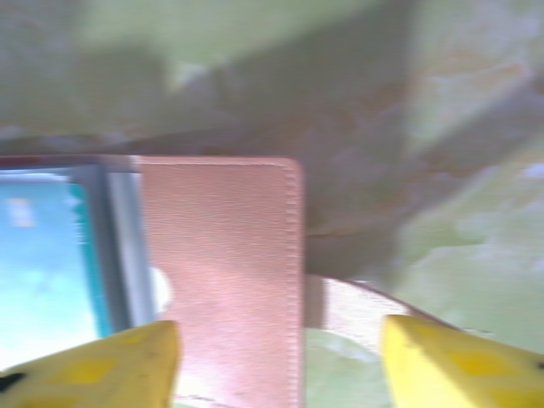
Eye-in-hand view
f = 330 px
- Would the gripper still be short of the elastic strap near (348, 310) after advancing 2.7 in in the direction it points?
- No.
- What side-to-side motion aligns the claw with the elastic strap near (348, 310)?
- Right by 1.1 in.
